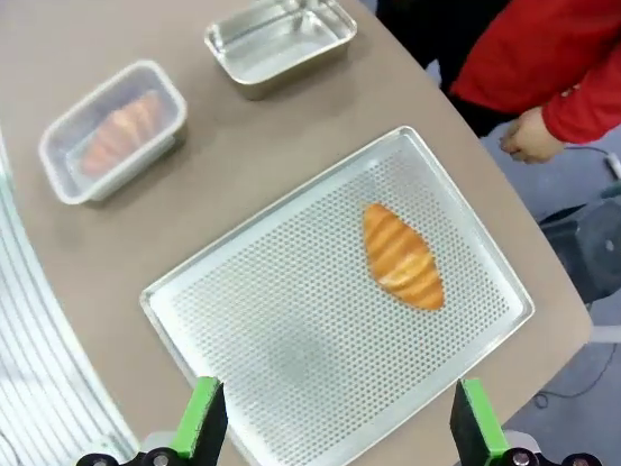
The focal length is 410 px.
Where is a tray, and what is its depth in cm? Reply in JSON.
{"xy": [325, 363], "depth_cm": 47.2}
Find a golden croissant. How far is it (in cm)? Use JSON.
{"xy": [402, 265], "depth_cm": 45.2}
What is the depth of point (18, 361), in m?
0.546
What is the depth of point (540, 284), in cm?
52.2
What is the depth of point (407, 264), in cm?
45.2
